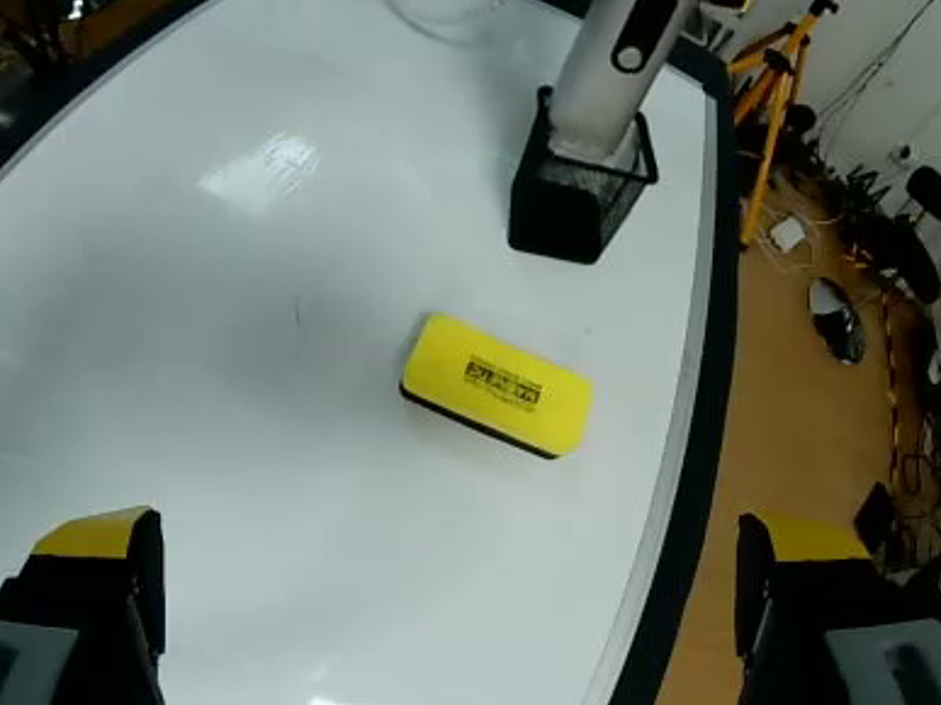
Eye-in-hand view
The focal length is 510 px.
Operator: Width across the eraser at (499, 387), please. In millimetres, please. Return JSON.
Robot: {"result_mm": 54}
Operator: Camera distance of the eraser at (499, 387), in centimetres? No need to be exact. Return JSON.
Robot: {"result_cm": 29}
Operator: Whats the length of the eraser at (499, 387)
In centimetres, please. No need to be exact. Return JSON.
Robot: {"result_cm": 11}
